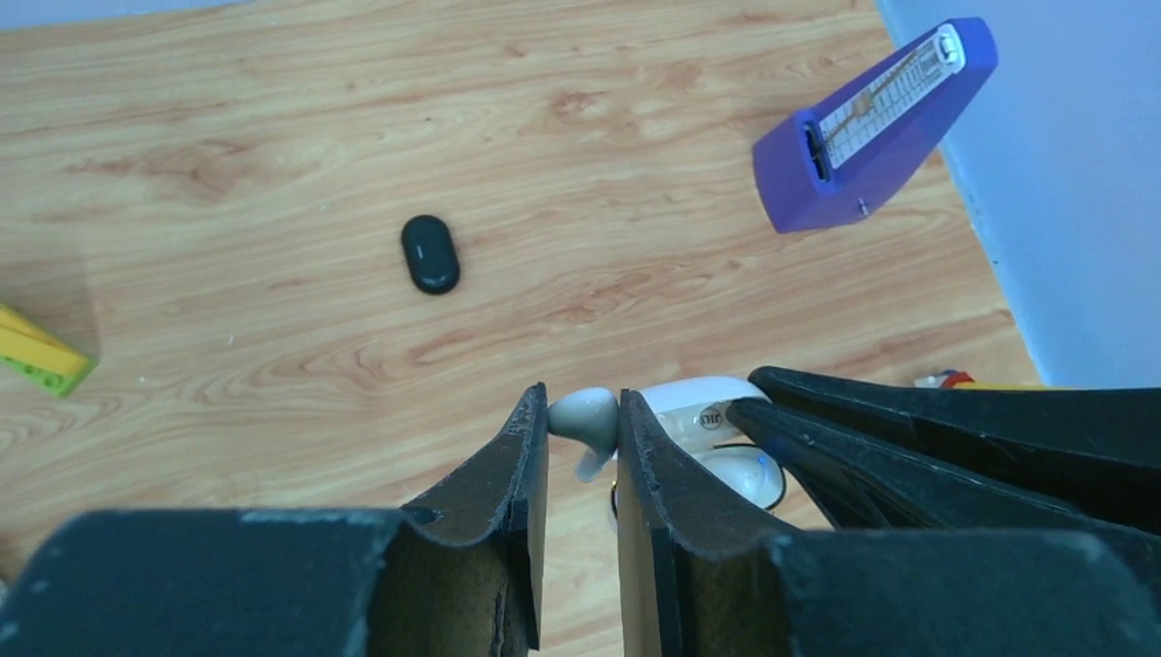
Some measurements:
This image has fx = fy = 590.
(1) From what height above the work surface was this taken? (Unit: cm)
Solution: About 47.4 cm.
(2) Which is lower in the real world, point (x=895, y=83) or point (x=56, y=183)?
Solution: Point (x=56, y=183).
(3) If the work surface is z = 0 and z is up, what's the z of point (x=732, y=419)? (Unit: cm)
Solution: About 30.8 cm.
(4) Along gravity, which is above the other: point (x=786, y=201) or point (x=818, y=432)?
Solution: Point (x=818, y=432).
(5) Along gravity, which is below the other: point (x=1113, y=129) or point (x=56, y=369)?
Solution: Point (x=56, y=369).
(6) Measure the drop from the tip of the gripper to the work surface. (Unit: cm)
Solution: About 32.6 cm.
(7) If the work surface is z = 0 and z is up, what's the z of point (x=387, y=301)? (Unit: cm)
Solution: About 0.0 cm.
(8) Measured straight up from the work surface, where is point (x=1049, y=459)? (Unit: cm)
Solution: About 36.2 cm.
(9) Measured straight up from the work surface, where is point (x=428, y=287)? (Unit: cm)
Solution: About 1.6 cm.
